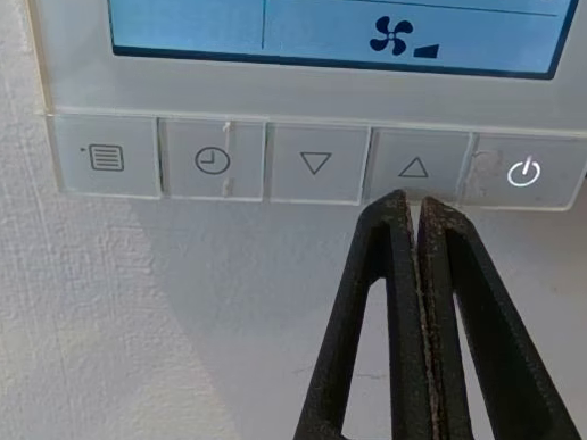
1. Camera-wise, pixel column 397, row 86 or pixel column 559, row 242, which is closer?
Pixel column 397, row 86, I think.
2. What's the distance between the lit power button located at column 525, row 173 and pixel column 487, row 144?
Straight line: 0.9 cm.
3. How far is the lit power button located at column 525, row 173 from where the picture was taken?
I'd say 11.6 cm.
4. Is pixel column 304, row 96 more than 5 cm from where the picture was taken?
yes
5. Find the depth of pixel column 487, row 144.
Close to 11.2 cm.
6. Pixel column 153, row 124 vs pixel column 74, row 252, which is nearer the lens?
The nearer one is pixel column 153, row 124.
